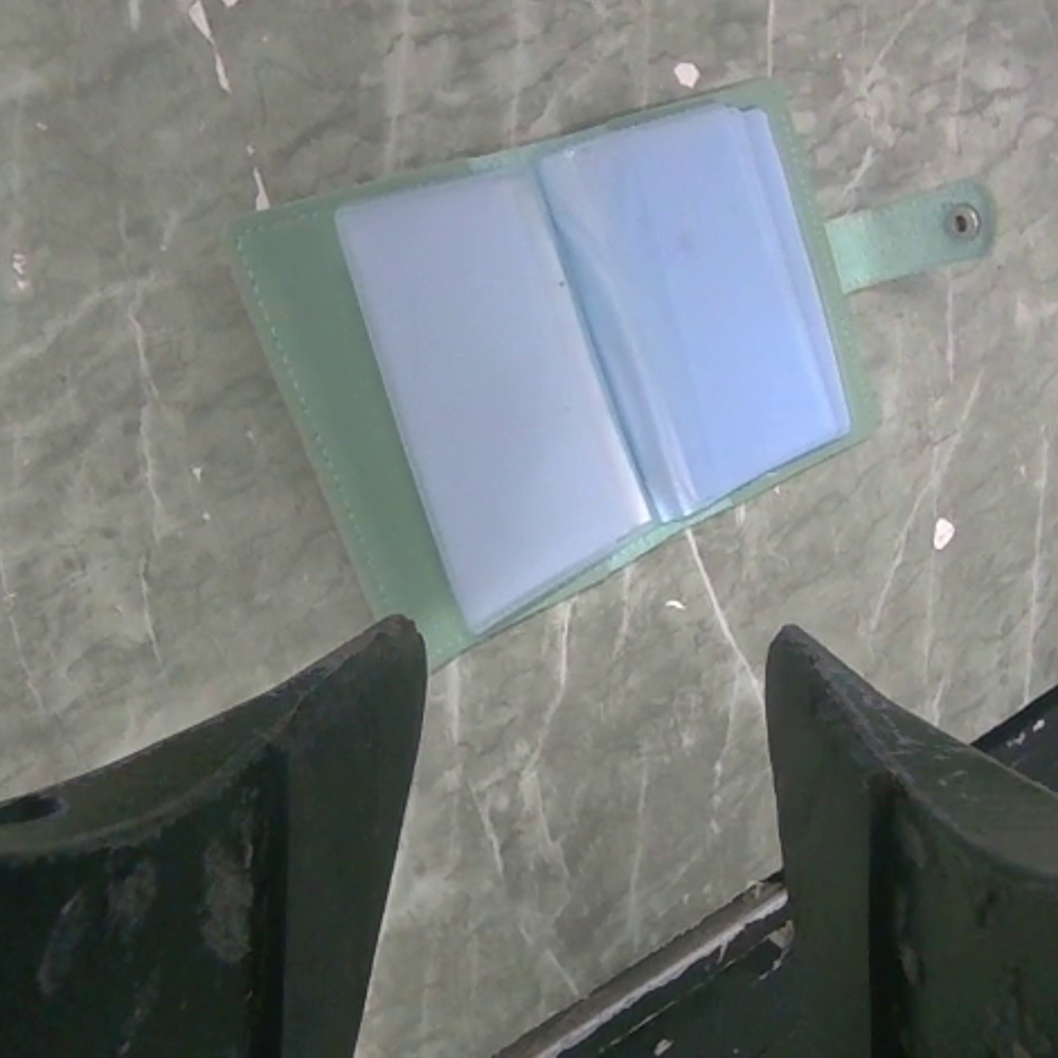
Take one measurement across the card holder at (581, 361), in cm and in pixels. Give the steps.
Actual size ≈ 10.2 cm
Edge pixels: (498, 157), (646, 551)
Size in pixels = √((646 − 498)² + (551 − 157)²) = 421 px
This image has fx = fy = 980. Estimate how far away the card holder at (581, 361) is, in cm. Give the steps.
Distance = focal length × actual size / size in pixels = 980 × 10.2 / 421 = 23.7 cm
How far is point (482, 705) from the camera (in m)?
0.24
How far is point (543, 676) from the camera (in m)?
0.25
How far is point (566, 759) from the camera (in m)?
0.25
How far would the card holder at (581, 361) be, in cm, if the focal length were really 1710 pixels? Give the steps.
Distance = focal length × actual size / size in pixels = 1710 × 10.2 / 421 = 41.4 cm
